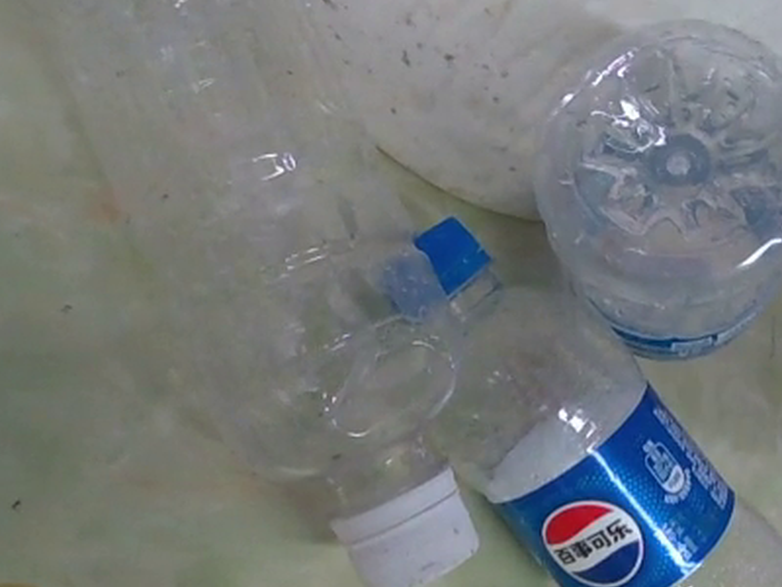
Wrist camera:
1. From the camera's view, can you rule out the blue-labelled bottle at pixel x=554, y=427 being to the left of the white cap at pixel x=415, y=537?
yes
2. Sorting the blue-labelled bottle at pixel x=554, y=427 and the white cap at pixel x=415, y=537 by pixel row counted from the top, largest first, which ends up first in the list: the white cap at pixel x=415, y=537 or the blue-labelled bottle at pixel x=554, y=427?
the white cap
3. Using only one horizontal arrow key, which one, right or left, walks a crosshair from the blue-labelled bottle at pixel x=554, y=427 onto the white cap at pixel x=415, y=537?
left
